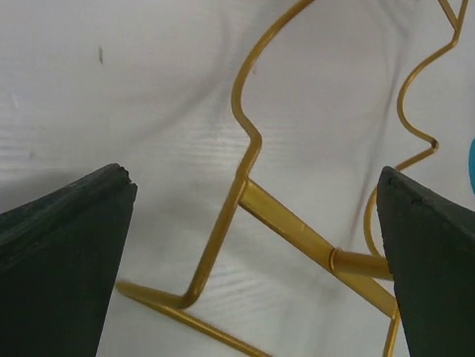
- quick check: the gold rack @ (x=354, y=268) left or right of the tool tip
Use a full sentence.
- To reach the gold rack @ (x=354, y=268), the hand has to go right.
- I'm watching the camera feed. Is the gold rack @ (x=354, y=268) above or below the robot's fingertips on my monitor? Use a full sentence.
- In the 2D image, the gold rack @ (x=354, y=268) is below the robot's fingertips.
